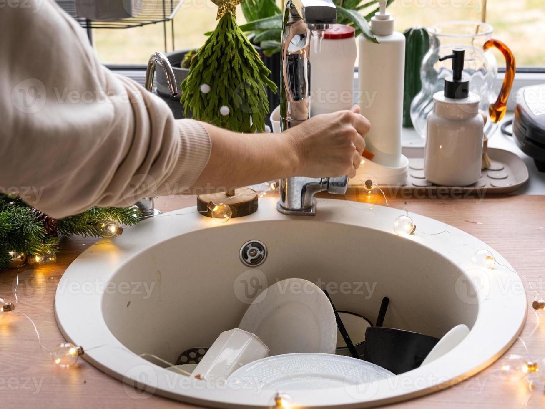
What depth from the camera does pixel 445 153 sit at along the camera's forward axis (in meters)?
1.00

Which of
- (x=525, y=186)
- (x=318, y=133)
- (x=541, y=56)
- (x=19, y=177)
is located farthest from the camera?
(x=541, y=56)

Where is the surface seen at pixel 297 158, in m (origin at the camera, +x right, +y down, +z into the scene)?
(0.03, -0.06, 0.83)

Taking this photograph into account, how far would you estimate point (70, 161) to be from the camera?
511 millimetres

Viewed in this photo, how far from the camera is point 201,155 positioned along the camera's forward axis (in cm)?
66

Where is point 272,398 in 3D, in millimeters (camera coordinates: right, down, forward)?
(0, 175, 557)

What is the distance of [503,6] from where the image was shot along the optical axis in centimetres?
340

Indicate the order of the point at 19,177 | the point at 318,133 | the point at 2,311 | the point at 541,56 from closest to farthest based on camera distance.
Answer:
the point at 19,177 < the point at 2,311 < the point at 318,133 < the point at 541,56

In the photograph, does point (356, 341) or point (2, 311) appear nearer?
point (2, 311)

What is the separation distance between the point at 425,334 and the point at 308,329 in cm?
16

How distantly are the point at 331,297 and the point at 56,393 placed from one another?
49 centimetres

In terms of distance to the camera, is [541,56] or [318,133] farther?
[541,56]

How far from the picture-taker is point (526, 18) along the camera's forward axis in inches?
129

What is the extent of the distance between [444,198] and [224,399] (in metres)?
0.58

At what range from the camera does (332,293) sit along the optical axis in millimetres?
976

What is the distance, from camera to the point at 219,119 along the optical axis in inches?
35.5

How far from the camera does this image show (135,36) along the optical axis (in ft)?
11.1

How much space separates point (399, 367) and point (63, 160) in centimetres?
51

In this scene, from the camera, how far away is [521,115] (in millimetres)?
1115

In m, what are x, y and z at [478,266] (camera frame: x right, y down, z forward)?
(0.26, 0.08, 0.78)

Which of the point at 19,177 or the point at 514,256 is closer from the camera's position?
the point at 19,177

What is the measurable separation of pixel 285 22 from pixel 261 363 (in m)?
0.46

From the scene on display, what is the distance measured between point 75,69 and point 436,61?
832mm
